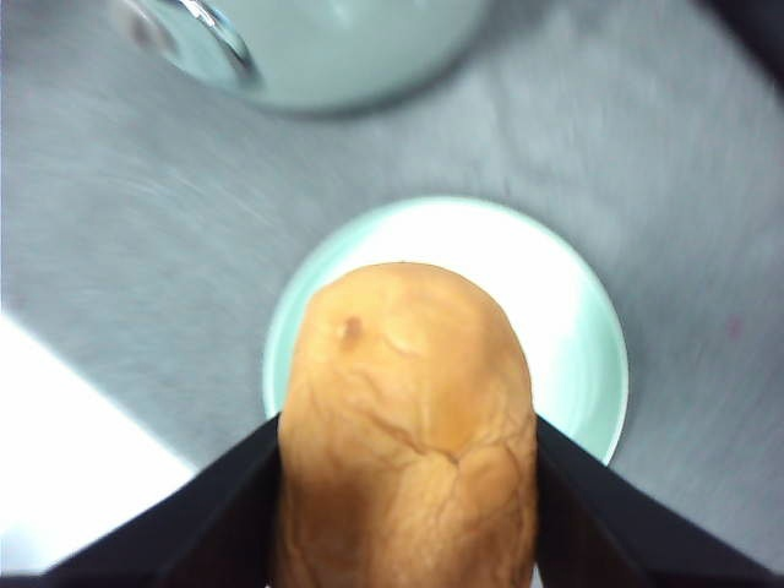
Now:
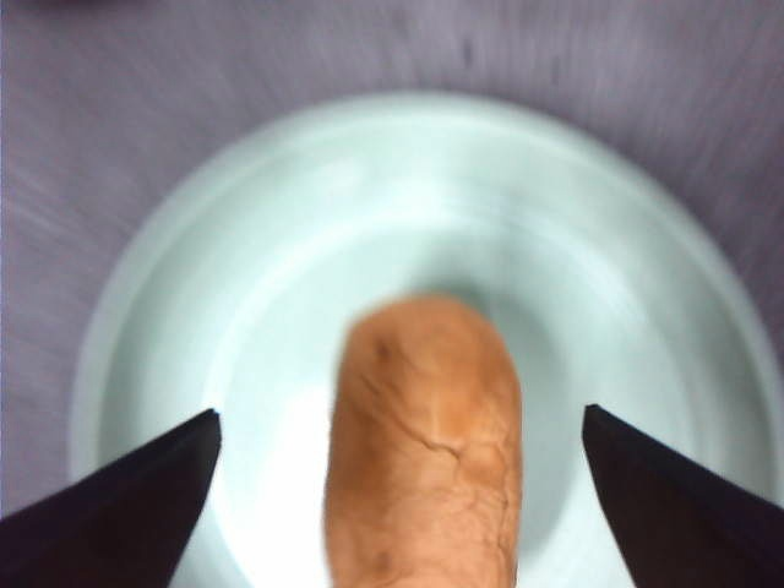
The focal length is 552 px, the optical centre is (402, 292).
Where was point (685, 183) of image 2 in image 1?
[600, 265]
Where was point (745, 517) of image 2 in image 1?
on the gripper
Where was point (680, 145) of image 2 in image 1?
[601, 247]
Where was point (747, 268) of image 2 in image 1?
[623, 311]
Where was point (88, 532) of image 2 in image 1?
on the gripper
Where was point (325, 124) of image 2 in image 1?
[437, 200]
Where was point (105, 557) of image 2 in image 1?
on the gripper
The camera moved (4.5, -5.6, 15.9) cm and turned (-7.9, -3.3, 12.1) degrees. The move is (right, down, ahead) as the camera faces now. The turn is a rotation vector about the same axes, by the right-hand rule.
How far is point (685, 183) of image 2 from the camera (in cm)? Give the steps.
Same point in image 1: (600, 265)
Lens distortion: small
Without the rotation = (600, 265) rotated by (7.9, 3.3, -12.1) degrees = (622, 140)
Disparity in x = 622 - 685 = -63 px
Pixels from centre = 622 - 402 = 220 px
Depth = (focal length · move right - pixels from centre · move ahead) / disparity = (552 · 4.5 - 220 · 15.9) / (-63) = (2484 - 3498) / (-63) = -1014 / (-63) = 16.1 cm
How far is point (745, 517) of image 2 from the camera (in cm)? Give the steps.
Same point in image 1: it moves with the camera, so can't triangulate
Estimated depth ≈ 7.8 cm
